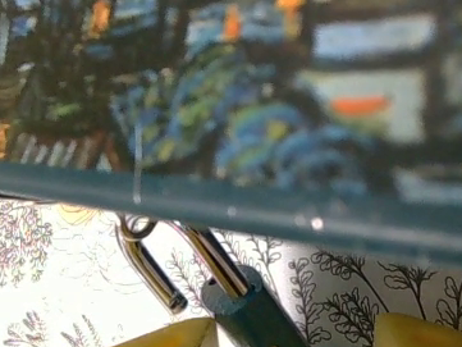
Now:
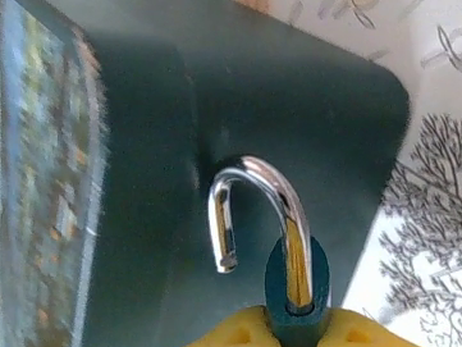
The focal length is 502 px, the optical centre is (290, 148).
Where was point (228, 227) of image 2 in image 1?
moved
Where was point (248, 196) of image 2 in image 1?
moved
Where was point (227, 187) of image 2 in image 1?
moved
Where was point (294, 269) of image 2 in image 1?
moved
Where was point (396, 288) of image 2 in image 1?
out of view
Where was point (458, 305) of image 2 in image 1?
out of view
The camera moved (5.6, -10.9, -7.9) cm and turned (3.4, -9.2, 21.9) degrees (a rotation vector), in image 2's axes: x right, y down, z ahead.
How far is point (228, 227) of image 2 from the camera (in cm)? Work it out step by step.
In image 1: it moved, so can't triangulate
Depth ≈ 8.8 cm
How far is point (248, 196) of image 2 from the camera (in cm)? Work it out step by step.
In image 1: it moved, so can't triangulate
Depth ≈ 9.3 cm
